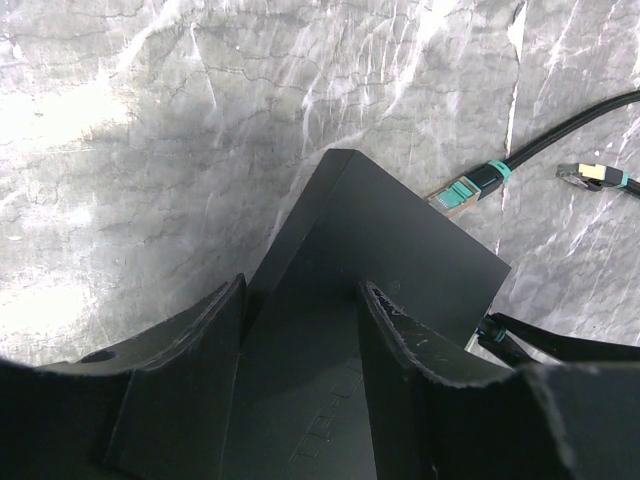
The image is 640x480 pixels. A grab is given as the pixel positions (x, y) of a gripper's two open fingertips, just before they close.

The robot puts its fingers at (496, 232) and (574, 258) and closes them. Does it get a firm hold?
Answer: No

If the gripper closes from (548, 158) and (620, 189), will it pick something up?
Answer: Yes

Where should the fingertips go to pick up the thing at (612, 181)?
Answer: [[579, 209], [593, 145]]

